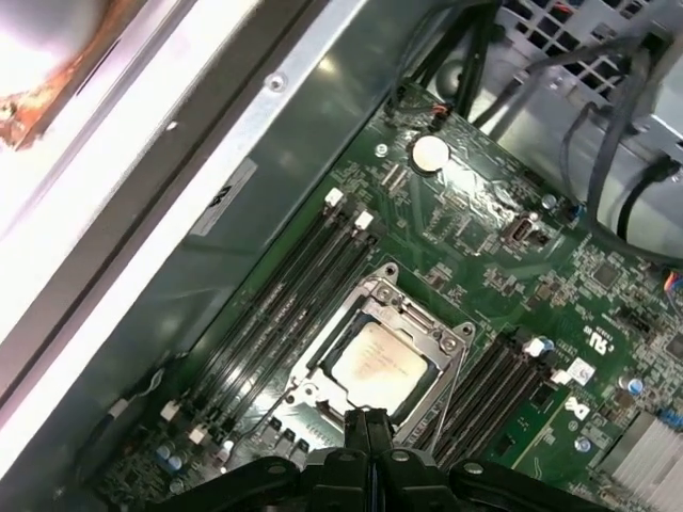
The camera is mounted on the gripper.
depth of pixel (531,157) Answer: 25.6 centimeters
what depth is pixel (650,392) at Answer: 24.0 centimeters
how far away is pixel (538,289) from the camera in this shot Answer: 24.1 centimeters
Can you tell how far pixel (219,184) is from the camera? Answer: 9.6 centimeters
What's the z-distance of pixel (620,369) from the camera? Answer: 24.1 centimeters
